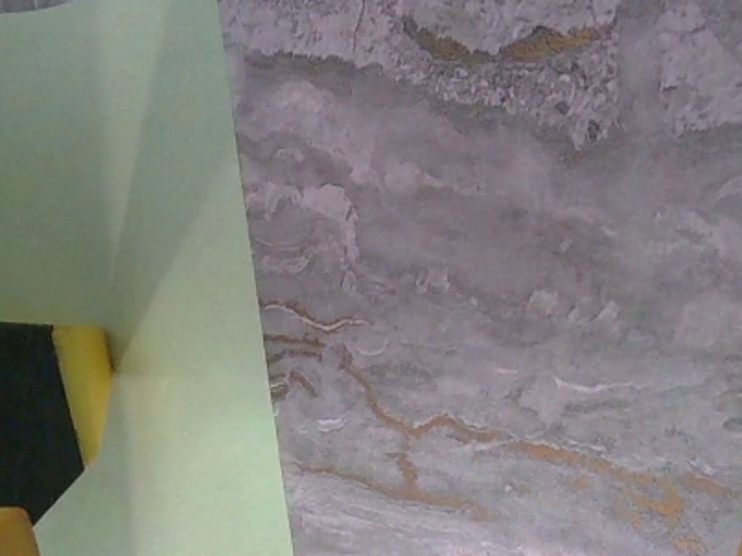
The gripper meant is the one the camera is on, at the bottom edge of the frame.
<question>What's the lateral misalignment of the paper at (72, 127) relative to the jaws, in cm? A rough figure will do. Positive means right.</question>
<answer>-9</answer>
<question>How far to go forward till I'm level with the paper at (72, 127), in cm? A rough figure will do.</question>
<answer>13</answer>
